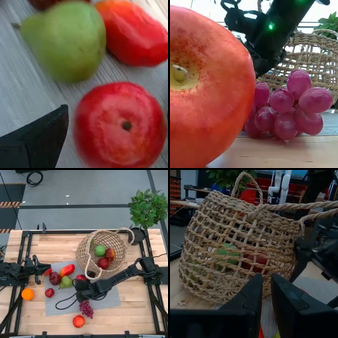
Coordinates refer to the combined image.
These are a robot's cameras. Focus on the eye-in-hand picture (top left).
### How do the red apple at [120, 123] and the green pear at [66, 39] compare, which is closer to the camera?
The red apple.

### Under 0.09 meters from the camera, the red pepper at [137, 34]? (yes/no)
No.

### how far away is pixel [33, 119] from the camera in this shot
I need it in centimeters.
15.4 centimeters.

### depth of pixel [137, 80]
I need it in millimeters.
196 millimeters.

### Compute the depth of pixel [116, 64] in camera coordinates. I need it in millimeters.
199 millimeters.

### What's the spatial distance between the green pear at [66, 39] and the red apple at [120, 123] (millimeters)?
74 millimeters.

